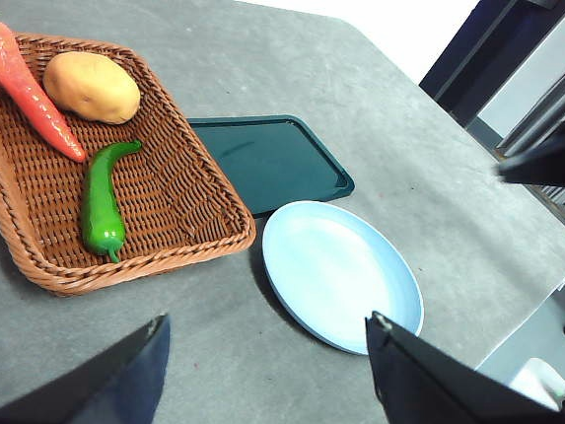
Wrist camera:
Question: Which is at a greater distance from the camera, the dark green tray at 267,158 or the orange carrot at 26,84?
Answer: the dark green tray

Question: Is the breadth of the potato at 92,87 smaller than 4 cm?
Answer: No.

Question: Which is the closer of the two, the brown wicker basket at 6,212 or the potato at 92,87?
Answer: Looks like the brown wicker basket.

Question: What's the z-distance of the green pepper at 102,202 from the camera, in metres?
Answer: The depth is 0.371 m.

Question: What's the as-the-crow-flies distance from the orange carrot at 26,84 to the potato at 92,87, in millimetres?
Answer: approx 58 mm

